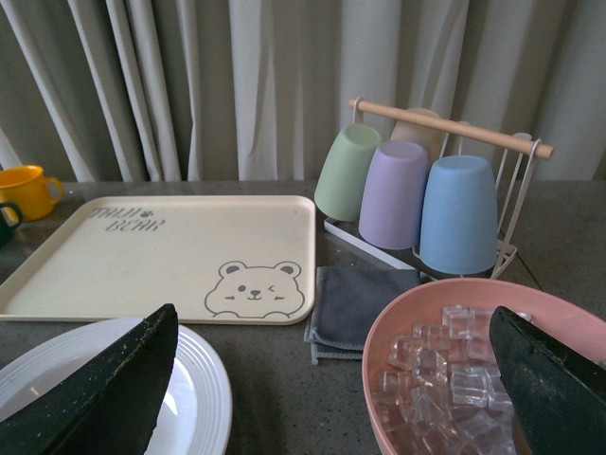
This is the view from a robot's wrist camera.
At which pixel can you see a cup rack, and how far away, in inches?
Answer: (454, 125), 16.1 inches
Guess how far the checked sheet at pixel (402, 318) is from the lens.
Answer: checked sheet not visible
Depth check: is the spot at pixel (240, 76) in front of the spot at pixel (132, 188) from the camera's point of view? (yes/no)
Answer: yes
